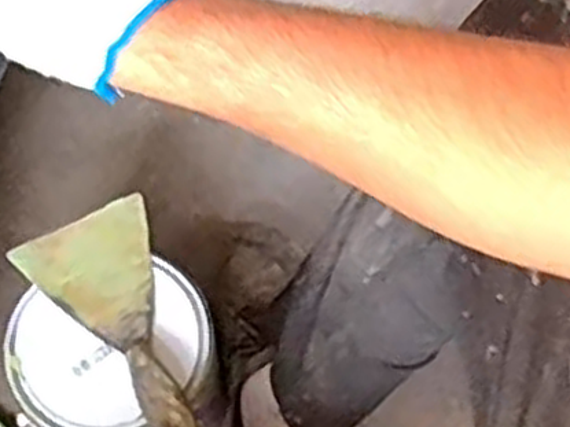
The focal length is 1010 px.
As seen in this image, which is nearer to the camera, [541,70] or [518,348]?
[541,70]

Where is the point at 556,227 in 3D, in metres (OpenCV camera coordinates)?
(0.098, 0.005, 0.359)

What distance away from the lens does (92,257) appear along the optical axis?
799mm

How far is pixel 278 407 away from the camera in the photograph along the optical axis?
0.77 metres

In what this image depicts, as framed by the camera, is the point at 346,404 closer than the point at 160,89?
No

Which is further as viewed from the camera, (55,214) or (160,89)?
(55,214)

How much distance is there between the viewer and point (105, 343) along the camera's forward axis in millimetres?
776

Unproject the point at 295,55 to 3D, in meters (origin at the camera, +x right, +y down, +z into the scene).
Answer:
(0.004, -0.058, 0.372)

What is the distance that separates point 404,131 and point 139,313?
1.492 feet

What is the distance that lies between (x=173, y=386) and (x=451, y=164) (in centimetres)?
43.0

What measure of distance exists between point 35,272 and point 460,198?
495 mm

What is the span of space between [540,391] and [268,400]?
32.4cm

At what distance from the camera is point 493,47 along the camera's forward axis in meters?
0.37

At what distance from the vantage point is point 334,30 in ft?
1.23

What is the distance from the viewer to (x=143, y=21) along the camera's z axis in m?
0.38

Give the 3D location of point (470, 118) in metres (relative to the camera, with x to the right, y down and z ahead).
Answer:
(0.066, -0.034, 0.359)

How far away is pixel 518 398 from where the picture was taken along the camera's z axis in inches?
19.52

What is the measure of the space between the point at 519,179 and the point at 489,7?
21.4cm

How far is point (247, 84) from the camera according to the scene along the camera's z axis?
0.38 meters

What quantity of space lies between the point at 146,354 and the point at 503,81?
458mm

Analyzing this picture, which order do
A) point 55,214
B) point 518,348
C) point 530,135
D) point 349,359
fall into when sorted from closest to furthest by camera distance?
point 530,135
point 518,348
point 349,359
point 55,214

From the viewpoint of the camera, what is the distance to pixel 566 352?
18.94 inches

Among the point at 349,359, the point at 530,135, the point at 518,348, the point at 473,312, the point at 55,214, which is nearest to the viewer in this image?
the point at 530,135
